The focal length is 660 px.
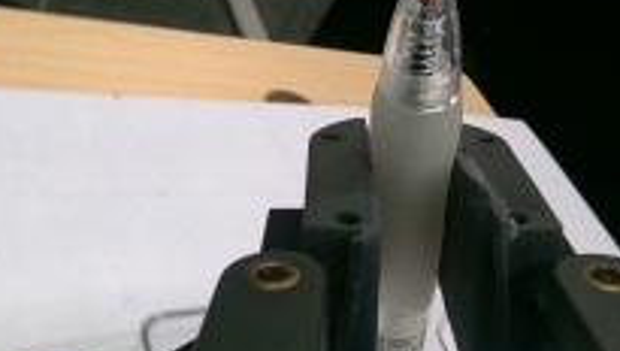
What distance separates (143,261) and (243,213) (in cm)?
7.1

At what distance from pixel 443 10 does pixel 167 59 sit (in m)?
0.42

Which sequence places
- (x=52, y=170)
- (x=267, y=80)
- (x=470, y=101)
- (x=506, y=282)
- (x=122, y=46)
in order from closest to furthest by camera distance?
(x=506, y=282), (x=52, y=170), (x=122, y=46), (x=267, y=80), (x=470, y=101)

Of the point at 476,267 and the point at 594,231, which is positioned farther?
the point at 594,231

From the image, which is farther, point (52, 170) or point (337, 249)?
point (52, 170)

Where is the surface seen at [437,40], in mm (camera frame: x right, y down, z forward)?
(17, -18, 87)

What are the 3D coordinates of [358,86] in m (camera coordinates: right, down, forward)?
(0.043, -0.078, 0.572)

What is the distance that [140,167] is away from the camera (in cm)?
38.1

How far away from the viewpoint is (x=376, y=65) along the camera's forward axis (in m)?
0.61

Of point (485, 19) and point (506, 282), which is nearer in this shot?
point (506, 282)

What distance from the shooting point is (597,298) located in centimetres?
6.7

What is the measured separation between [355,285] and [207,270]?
28.1cm

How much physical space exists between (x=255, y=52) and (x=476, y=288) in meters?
0.47

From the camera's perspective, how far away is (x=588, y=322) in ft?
0.21

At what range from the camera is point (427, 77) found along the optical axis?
0.289ft

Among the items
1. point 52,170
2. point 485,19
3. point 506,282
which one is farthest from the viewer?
point 485,19

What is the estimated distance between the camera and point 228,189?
0.40 meters

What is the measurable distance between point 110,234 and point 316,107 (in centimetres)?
19.9

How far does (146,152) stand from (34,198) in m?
0.07

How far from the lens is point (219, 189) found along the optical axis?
396mm

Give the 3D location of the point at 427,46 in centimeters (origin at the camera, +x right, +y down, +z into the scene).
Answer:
(1.6, -1.7, 8.7)

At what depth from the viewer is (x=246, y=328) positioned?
0.07 m

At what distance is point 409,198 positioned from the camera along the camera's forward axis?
9.6 cm
